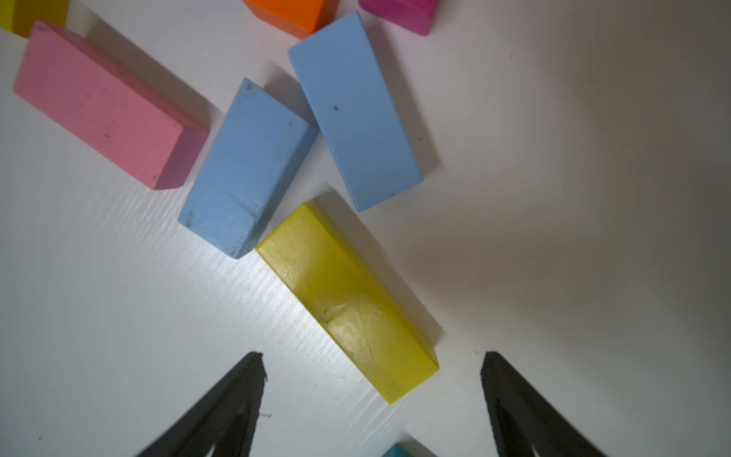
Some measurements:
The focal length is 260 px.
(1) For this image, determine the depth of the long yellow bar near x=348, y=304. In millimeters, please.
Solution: Approx. 111 millimeters
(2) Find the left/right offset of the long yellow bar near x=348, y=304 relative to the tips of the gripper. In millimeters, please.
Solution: 9 millimeters to the left
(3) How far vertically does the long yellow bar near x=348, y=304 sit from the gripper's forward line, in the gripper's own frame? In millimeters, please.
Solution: 10 millimeters up
